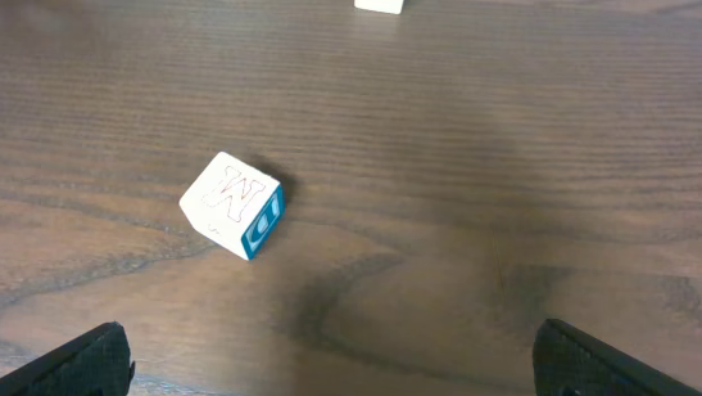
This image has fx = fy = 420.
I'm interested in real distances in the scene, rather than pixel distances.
[INFO] point-to-point distance the point at <304, 57>–the point at <81, 64>: 125mm.
[INFO] the point at <304, 57> camera distance: 237mm.
[INFO] the point at <149, 284> camera depth: 172mm.
[INFO] depth of the point at <291, 187>: 199mm.
[INFO] the point at <81, 64> vs the point at <282, 220> closest: The point at <282, 220>.
[INFO] camera-to-point at <108, 194> distance: 189mm.
